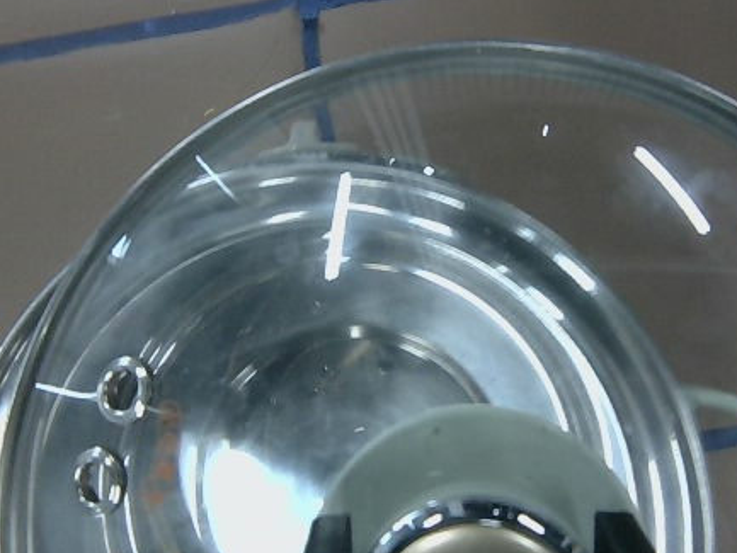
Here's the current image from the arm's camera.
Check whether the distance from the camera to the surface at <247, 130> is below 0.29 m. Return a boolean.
True
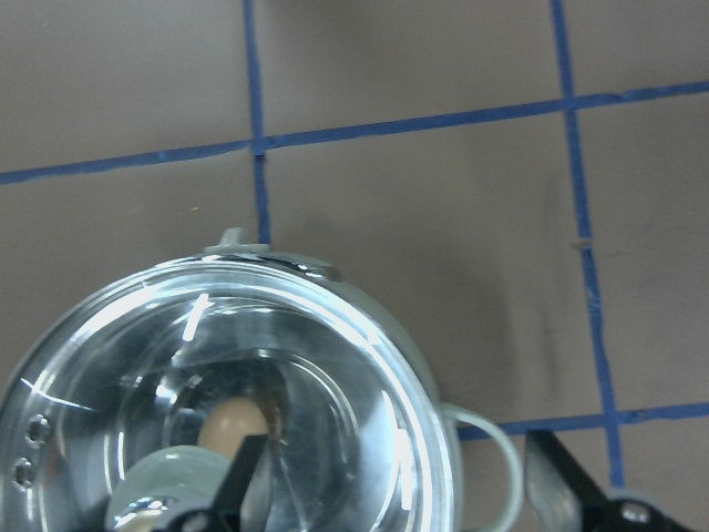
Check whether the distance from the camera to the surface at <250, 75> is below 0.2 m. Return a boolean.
False
